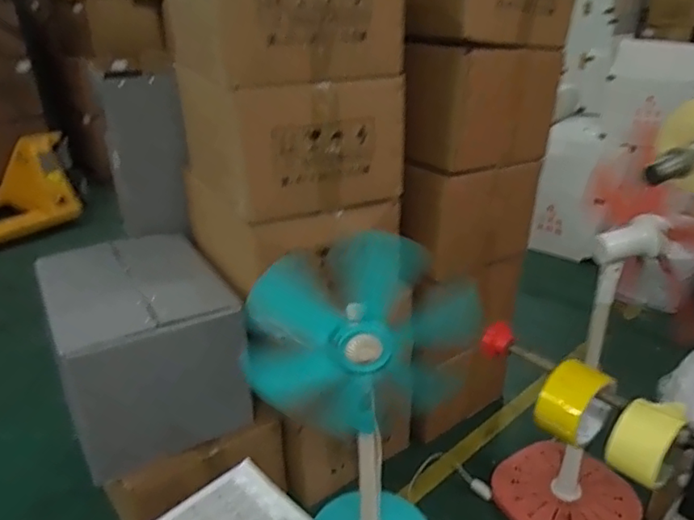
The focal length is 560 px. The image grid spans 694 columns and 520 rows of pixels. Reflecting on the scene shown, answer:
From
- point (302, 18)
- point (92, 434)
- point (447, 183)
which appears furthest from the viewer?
point (447, 183)

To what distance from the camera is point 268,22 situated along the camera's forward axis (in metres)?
0.956

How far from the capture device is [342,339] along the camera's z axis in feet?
3.031

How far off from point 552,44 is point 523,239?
470mm

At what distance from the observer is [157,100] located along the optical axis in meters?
1.522

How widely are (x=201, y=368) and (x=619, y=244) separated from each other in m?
0.842

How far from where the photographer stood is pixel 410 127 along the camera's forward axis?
1144 millimetres

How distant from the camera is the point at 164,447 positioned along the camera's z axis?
1.161 metres

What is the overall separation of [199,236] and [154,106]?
480 millimetres

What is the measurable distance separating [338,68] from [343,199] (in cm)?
25.6

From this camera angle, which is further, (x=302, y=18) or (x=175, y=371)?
(x=175, y=371)

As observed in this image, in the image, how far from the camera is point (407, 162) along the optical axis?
1177 millimetres

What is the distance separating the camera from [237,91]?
0.983m

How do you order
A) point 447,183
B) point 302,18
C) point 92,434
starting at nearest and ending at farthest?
point 302,18
point 92,434
point 447,183

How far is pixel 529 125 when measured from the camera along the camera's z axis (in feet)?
4.235

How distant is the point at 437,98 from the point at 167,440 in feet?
2.899

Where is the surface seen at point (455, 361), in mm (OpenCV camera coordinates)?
(276, 258, 1426)

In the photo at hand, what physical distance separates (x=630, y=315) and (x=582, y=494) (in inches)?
37.68

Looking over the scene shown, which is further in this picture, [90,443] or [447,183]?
[447,183]

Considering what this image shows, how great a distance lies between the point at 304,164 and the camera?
1.072m

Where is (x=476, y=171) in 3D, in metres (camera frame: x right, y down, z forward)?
(0.288, -0.197, 1.244)

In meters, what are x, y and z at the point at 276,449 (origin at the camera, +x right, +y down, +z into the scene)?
(-0.160, 0.432, 1.289)

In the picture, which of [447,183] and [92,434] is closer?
[92,434]
